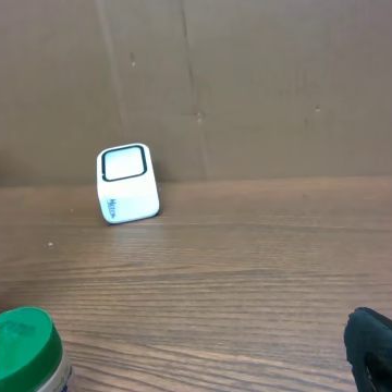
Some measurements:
Operator: Left of the end effector or right of it, where's the green-lidded jar at pixel column 19, row 347?
Robot: left
Operator: How far is the green-lidded jar at pixel column 19, row 347 beyond where the jaws currently end, along the gripper axis? [inches] Digits only.
Robot: 3.9
Operator: What is the up/down distance the TCP must travel in the tool frame to align with the green-lidded jar at pixel column 19, row 347? [inches]
Robot: 4.8 down
